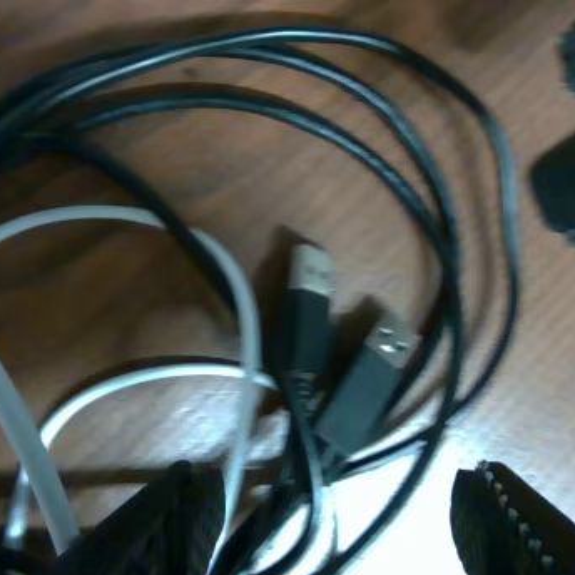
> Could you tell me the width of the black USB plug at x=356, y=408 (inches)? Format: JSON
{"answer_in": 0.6}
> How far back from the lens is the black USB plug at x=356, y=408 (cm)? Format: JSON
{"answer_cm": 14.5}
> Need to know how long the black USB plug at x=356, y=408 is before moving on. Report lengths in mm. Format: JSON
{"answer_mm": 44}
